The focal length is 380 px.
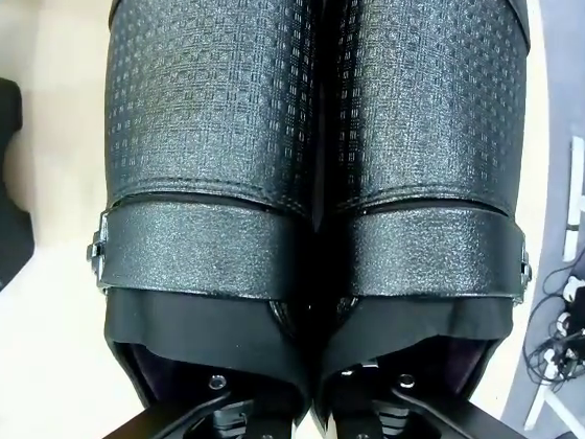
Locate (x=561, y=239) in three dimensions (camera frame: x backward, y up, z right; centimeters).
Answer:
(-117.7, -7.5, 101.8)

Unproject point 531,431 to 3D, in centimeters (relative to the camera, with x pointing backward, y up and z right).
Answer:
(-140.7, -105.7, 119.1)

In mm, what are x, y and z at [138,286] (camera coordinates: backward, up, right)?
(-91, -17, -40)

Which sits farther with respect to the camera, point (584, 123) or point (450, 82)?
point (584, 123)

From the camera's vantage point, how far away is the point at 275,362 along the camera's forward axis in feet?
0.313

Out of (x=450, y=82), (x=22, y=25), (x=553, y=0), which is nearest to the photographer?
(x=450, y=82)

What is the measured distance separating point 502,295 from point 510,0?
91 mm

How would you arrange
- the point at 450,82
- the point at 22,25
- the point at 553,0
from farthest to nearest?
1. the point at 553,0
2. the point at 22,25
3. the point at 450,82

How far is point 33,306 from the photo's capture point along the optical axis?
32.0 cm

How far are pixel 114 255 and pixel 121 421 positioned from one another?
360 millimetres

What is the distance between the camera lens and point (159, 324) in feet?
0.297

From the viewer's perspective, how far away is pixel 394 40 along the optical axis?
93mm

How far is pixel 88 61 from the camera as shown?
27.7cm

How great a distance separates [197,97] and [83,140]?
0.840 feet

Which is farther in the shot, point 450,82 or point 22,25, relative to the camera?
point 22,25

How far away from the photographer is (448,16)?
0.088 m

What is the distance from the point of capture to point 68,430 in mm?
354

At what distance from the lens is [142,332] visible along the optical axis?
0.092 m

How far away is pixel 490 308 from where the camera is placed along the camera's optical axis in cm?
9.0

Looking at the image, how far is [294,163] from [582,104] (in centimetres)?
151.2

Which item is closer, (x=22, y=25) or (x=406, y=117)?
(x=406, y=117)

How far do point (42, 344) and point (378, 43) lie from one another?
0.417 metres

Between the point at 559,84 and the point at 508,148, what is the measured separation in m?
1.390
